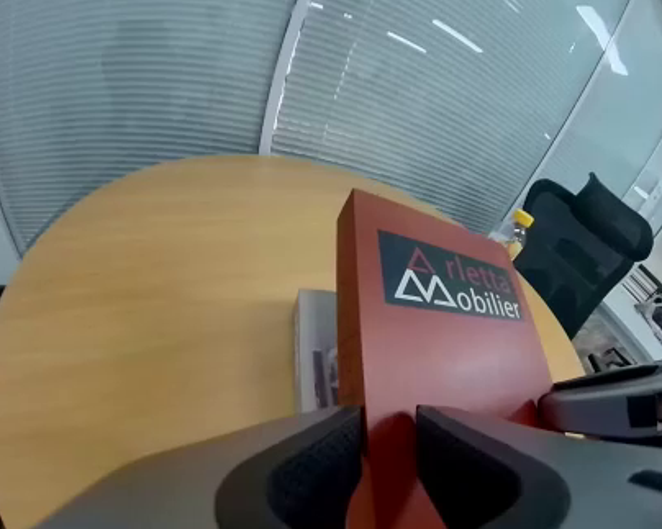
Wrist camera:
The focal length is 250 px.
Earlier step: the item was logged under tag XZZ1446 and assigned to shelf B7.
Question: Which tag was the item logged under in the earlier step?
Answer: The item was logged under tag XZZ1446.

Question: depth from camera for the red book at (415,357)
(Unit: cm) Round it.
Answer: 11 centimeters.

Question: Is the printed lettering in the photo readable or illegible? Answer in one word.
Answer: Readable

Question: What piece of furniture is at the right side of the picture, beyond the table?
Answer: A black office chair

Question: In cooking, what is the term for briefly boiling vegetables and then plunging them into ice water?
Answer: Blanching

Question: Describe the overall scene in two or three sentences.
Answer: A gripper with dark fingertips is at a red, book-like item with a printed label, above a rounded light wood table. A grey and white item sits on the table behind it, and a bottle with a yellow cap is near the far edge. Glass partitions with blinds and a black office chair are in the background.

